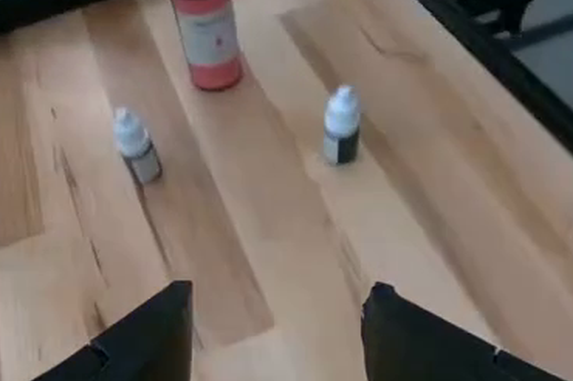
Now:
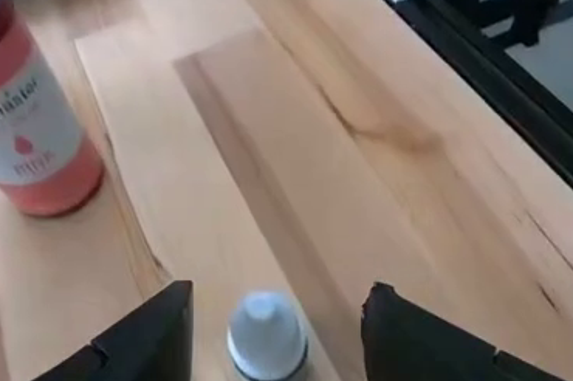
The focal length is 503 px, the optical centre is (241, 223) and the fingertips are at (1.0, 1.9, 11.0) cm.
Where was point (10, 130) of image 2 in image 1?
[214, 33]
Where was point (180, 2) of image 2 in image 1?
out of view
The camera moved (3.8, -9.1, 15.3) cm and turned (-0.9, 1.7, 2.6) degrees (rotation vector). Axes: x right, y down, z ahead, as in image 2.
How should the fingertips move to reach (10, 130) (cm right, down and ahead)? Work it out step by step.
Match in image 1: (214, 33)
Lens distortion: small
Corrected for the turn = (214, 33) rotated by (0.9, -1.7, -2.6) degrees = (190, 25)
Shift in x = 190 - 10 = 180 px
Pixels from centre = 190 - 241 = -51 px
Depth = (focal length × move right - pixels from centre × move ahead) / shift = (503 × 3.8 - (-51) × 15.3) / 180 = (1911.4 - (-780.3)) / 180 = 2691.7 / 180 = 15.0 cm
Right of the camera = (x - centre x) × depth / focal length = (10 - 241) × 15.0 / 503 = -6.9 cm
Down from the camera = (y - centre y) × depth / focal length = (130 - 223) × 15.0 / 503 = -2.8 cm
From the fingertips = (right, down, depth) - fingertips = (-6.9, -2.8, 15.0) - (1.0, 1.9, 11.0) = (-7.9, -4.7, 4.0) cm
Would closing now pinch that exact spot? no
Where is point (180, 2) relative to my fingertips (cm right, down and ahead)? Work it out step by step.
Match in image 1: out of view, so can't triangulate
Depth ≈ 24.1 cm
Right of the camera = (x - centre x) × depth / focal length = (180 - 241) × 24.1 / 503 = -2.9 cm
Down from the camera = (y - centre y) × depth / focal length = (2 - 223) × 24.1 / 503 = -10.6 cm
From the fingertips = (right, down, depth) - fingertips = (-2.9, -10.6, 24.1) - (1.0, 1.9, 11.0) = (-3.9, -12.5, 13.1) cm
Would closing now pinch that exact spot? no
